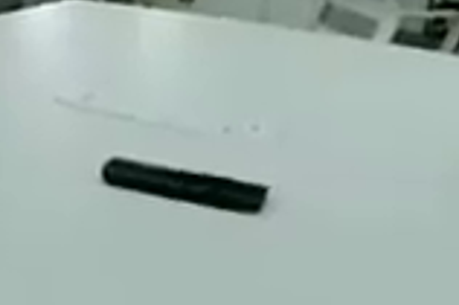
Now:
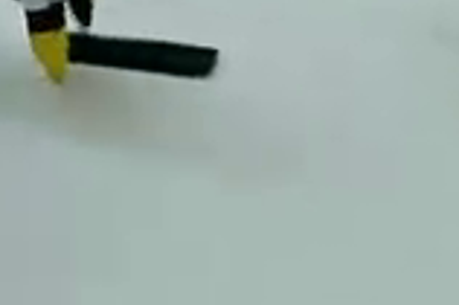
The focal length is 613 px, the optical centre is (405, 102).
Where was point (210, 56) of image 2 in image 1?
[260, 193]
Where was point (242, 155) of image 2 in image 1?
[287, 289]
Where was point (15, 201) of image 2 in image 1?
out of view
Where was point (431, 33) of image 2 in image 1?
out of view
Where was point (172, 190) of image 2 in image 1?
out of view
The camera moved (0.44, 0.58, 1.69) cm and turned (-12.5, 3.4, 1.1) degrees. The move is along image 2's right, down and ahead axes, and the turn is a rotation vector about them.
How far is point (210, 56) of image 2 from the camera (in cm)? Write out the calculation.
Match in image 1: (260, 193)
Lens distortion: too large to triangulate
Depth ≈ 47.0 cm
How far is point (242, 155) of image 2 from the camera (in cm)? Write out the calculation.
Match in image 1: (287, 289)
Lens distortion: too large to triangulate
Depth ≈ 38.0 cm
